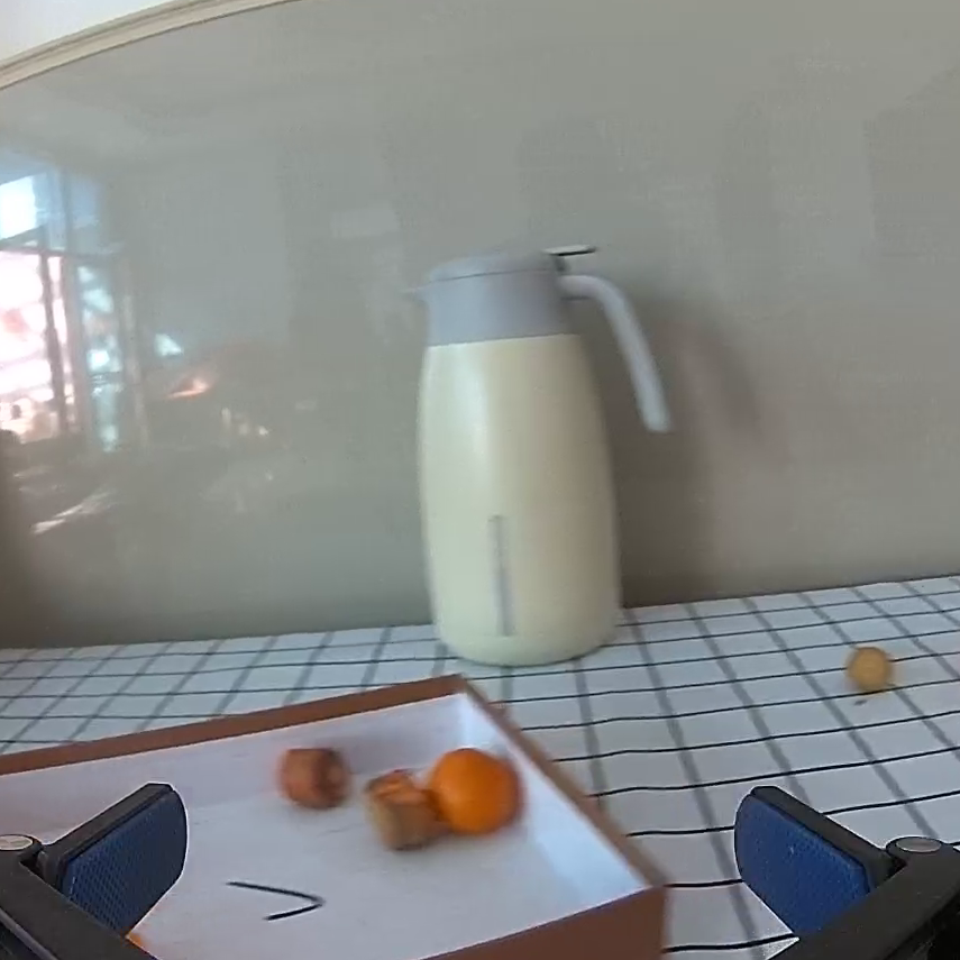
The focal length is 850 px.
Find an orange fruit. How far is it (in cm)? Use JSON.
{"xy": [473, 789], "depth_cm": 35.4}
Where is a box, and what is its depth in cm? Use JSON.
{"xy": [292, 912], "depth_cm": 31.8}
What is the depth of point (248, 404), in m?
0.669
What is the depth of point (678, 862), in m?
0.331
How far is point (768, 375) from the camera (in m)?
0.632
